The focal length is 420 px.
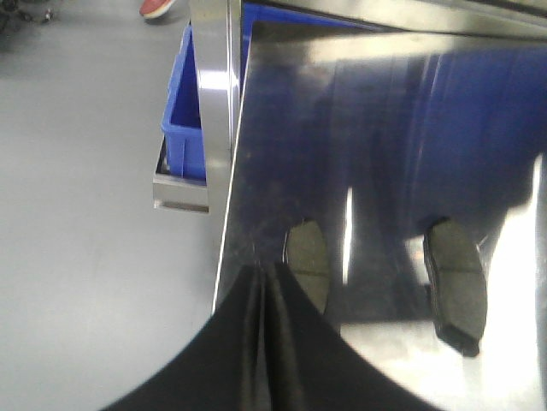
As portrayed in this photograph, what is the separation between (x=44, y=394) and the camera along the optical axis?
99.0 cm

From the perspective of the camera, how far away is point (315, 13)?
21.50 inches

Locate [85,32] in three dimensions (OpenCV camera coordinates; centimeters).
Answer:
(-77.9, -68.2, 186.8)

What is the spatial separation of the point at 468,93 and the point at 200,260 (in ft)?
2.974

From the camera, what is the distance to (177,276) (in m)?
1.186

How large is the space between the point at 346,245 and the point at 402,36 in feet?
1.061

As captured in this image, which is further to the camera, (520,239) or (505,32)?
(505,32)

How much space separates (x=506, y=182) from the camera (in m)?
0.396

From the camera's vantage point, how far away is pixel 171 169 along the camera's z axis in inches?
35.53

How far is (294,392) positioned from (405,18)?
22.22 inches

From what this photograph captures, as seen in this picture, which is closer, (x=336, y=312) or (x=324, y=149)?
(x=336, y=312)

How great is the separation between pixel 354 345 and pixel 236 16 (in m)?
0.417

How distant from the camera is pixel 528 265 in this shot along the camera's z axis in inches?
13.50

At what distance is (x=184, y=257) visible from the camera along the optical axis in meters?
1.224

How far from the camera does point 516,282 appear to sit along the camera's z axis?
13.12 inches

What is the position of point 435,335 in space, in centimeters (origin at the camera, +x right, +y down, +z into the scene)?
(12.4, 10.6, 30.3)

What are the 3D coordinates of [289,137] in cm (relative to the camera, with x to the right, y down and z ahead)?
(2.7, -5.0, 41.9)

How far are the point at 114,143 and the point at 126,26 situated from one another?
72.8 cm

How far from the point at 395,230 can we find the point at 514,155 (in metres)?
0.166

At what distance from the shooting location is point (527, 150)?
0.424 metres

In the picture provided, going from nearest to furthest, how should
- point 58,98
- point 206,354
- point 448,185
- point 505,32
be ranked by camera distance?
point 206,354, point 448,185, point 505,32, point 58,98

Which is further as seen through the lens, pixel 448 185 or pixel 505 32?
pixel 505 32

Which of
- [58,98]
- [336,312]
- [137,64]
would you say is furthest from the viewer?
[137,64]
